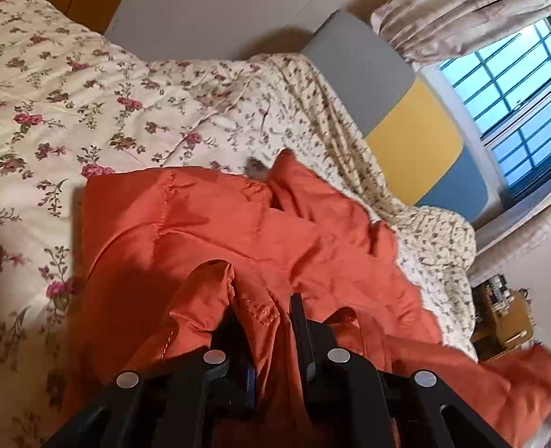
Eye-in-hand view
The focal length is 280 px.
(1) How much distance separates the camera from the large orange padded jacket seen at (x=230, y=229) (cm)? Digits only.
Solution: 20.0
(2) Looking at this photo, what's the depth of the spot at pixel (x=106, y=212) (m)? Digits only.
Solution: 0.155
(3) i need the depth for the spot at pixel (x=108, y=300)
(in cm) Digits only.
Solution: 13.0
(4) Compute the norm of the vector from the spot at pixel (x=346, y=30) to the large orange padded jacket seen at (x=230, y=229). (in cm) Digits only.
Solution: 94.8
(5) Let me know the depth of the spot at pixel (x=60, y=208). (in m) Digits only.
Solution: 0.166
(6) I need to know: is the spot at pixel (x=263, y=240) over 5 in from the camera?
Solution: Yes.
